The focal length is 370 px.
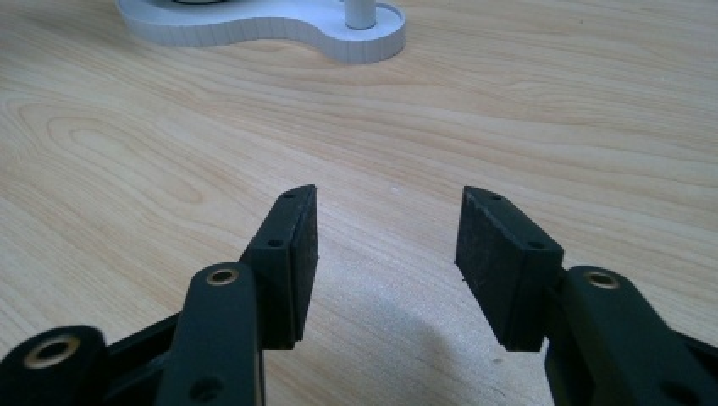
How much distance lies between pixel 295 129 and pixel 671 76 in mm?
216

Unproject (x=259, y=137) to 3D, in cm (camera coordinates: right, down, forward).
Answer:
(-5.1, -3.4, 19.1)

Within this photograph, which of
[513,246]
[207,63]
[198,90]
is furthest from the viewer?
[207,63]

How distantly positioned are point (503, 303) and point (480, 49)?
0.681 ft

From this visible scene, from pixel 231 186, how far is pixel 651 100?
22.3cm

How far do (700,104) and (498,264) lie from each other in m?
0.20

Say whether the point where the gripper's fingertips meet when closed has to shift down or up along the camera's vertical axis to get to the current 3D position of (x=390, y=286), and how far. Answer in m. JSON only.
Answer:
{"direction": "down", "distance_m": 0.024}

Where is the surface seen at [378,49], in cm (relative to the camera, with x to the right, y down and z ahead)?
(1.3, -9.6, 23.0)

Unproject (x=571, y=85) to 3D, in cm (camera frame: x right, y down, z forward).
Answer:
(12.2, -6.7, 20.9)

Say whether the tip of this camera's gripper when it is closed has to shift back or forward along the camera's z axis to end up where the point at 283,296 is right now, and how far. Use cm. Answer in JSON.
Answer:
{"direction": "back", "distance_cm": 3.9}

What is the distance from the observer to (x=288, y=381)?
0.11 meters

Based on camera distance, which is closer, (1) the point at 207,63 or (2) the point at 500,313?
(2) the point at 500,313

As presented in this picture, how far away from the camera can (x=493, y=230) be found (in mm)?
82

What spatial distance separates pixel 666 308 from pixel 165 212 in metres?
0.19

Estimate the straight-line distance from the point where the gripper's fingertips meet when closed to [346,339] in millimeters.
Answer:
41

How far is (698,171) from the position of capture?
162 mm

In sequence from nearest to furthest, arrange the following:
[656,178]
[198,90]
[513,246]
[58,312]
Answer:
[513,246]
[58,312]
[656,178]
[198,90]

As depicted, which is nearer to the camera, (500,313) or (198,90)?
(500,313)

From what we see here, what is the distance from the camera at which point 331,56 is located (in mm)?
239

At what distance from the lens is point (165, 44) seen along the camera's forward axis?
0.26 metres

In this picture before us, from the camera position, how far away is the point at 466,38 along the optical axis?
0.25m

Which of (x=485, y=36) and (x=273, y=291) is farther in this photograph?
(x=485, y=36)

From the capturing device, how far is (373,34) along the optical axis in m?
0.23

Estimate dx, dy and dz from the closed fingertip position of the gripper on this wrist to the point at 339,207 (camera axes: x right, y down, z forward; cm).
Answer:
(-1.7, -0.5, 4.6)

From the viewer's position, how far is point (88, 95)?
0.23 m

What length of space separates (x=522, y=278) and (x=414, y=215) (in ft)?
0.27

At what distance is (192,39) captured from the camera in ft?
0.84
